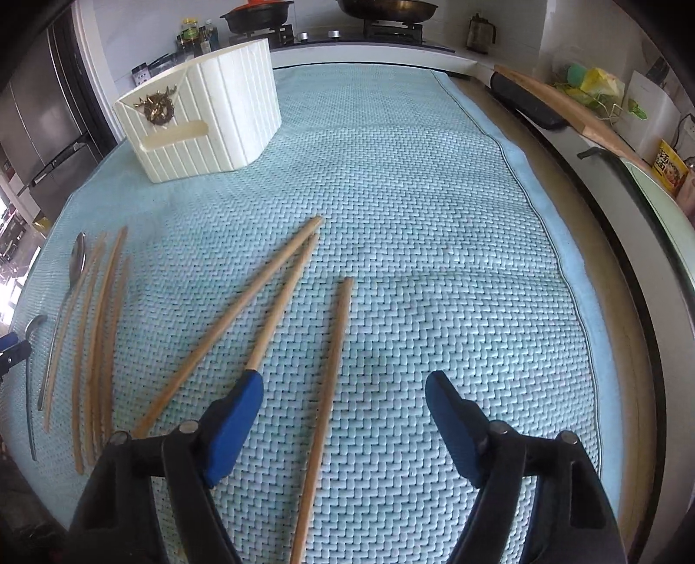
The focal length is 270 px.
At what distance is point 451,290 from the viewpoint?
15.9 centimetres

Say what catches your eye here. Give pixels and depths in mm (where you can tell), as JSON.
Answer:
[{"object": "cutting board", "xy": [565, 109]}, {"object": "teal mat", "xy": [413, 195], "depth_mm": 204}, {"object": "holder", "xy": [200, 117], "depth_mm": 172}]

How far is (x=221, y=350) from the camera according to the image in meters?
0.14

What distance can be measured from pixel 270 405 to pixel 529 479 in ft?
0.52

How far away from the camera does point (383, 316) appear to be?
6.01 inches

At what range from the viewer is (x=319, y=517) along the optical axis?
10.0 centimetres

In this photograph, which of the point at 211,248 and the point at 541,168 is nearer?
the point at 211,248

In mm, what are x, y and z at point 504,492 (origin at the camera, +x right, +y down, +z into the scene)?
(38, 45, 41)

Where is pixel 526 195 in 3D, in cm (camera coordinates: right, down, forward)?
(18.4, -10.6, 20.7)

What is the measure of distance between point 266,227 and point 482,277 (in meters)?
0.16

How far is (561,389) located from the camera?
0.12m

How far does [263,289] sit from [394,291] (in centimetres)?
8.2

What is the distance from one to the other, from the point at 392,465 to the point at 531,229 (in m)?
0.21

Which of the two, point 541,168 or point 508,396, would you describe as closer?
point 508,396

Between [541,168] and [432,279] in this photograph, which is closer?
[432,279]

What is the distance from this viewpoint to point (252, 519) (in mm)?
98

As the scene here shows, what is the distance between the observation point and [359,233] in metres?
0.18

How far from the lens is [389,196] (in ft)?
0.66
